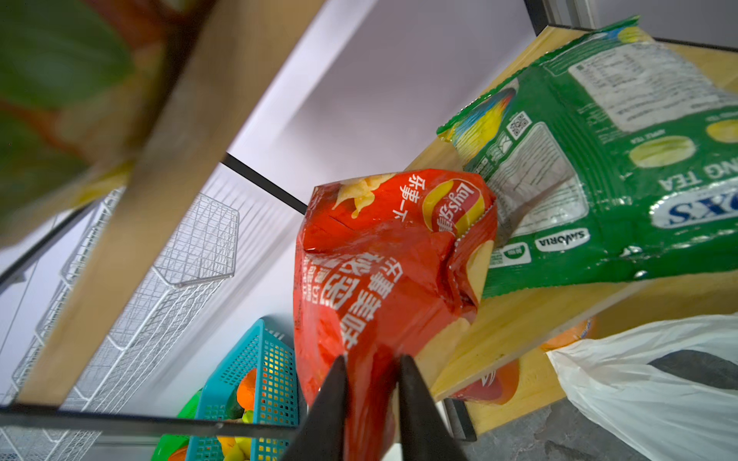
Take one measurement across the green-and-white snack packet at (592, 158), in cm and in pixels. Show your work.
Physical span: about 13.9 cm
Opposite edges: (579, 38), (606, 281)
Span in the image = sqrt((606 - 579)^2 + (281 - 38)^2) = 244 px
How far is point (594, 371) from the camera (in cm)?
19.7
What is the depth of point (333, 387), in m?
0.066
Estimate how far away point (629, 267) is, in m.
0.115
